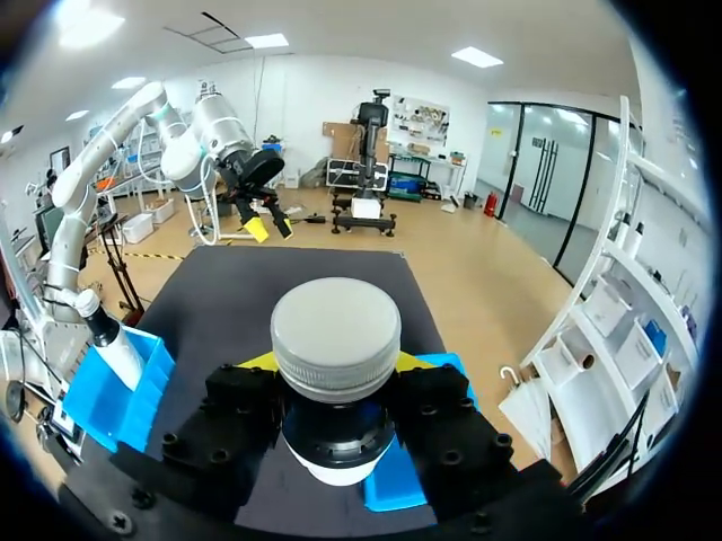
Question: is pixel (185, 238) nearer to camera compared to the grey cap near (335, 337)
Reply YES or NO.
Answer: NO

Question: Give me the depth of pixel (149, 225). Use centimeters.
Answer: approximately 208.2 cm

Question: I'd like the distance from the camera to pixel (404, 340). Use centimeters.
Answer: approximately 46.0 cm

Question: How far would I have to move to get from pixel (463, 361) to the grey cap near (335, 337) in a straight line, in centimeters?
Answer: approximately 155.1 cm

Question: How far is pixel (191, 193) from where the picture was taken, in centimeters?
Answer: approximately 46.8 cm

